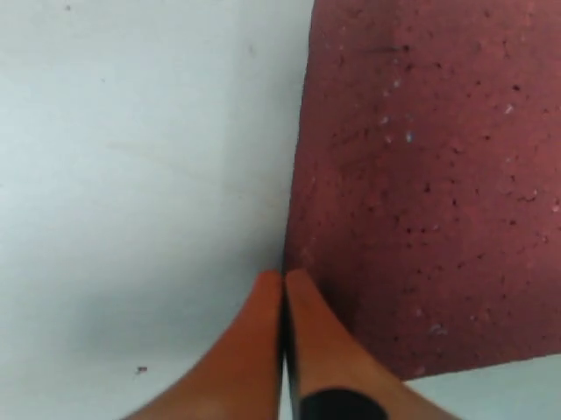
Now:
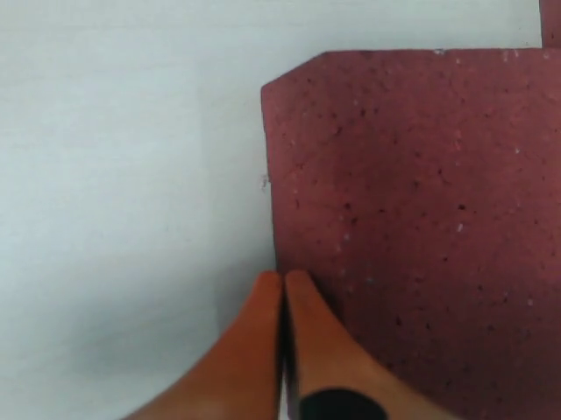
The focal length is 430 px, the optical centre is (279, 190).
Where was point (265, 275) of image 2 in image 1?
on the gripper
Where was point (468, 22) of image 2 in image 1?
out of view
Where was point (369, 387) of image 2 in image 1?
on the gripper
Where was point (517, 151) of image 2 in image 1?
out of view
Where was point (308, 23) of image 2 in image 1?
out of view
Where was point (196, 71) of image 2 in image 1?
out of view
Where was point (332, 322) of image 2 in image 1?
on the gripper
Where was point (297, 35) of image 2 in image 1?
out of view
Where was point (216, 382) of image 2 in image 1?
on the gripper
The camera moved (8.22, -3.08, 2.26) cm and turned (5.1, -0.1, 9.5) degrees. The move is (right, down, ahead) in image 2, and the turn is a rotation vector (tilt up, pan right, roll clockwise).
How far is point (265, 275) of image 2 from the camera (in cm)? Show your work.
Match in image 1: it moves with the camera, so can't triangulate
Estimated depth ≈ 11.2 cm
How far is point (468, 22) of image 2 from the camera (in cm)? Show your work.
Match in image 1: out of view, so can't triangulate
Estimated depth ≈ 17.9 cm
